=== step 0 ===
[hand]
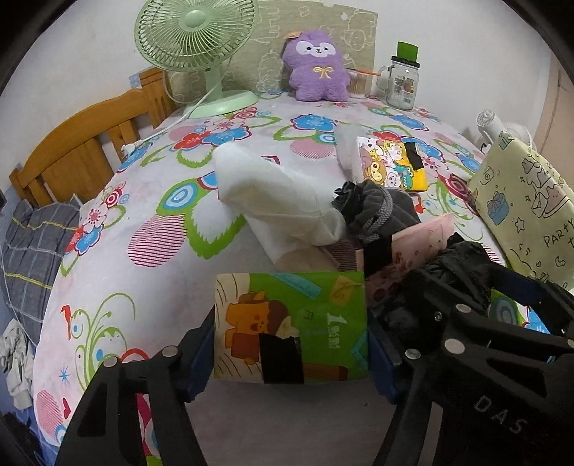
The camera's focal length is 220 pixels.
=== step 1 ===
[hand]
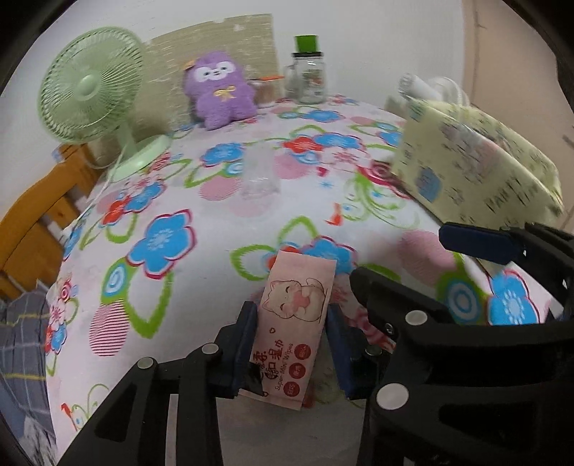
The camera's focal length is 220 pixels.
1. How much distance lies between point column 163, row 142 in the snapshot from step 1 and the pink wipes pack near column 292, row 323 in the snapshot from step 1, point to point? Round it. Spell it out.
Forty-seven centimetres.
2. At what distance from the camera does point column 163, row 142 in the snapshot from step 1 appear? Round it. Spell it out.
Thirty-eight centimetres.
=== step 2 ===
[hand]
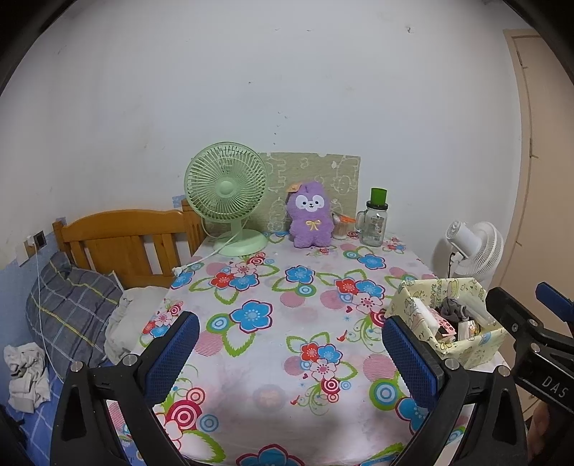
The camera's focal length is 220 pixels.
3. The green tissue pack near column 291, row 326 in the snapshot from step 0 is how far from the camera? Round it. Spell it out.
Nine centimetres.
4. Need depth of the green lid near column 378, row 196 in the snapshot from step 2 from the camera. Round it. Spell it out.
Sixty-three centimetres.
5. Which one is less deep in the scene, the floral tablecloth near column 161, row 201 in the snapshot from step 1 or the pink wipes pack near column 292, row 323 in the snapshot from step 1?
The pink wipes pack.
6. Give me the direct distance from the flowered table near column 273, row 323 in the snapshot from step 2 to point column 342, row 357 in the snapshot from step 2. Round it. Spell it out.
Fourteen centimetres.
